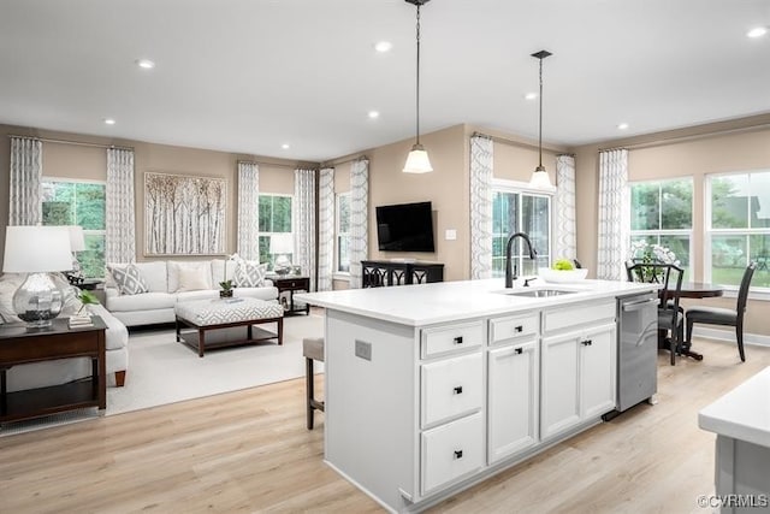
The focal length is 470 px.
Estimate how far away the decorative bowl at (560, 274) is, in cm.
345.3
